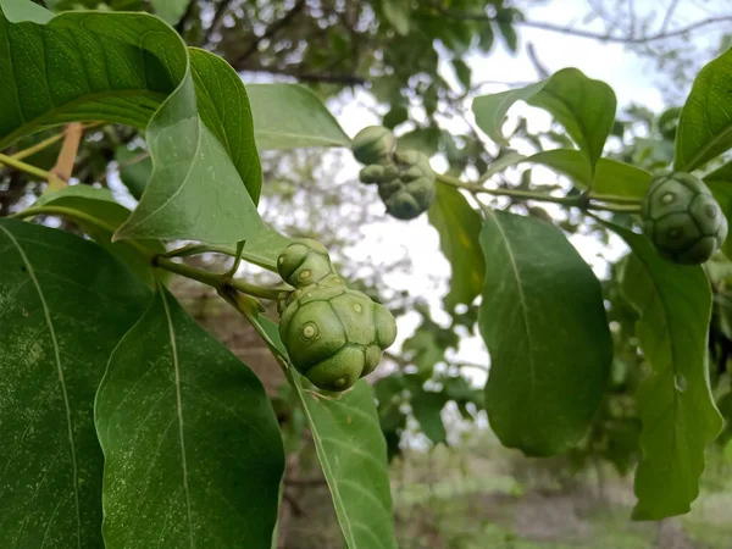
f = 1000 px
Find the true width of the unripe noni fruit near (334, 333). 0.026 m.
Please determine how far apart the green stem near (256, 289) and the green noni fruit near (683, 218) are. 0.140 m.
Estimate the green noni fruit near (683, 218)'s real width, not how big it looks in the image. 0.031 m.
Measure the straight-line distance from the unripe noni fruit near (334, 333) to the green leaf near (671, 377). 0.187 m.
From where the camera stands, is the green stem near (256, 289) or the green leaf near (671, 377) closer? The green stem.
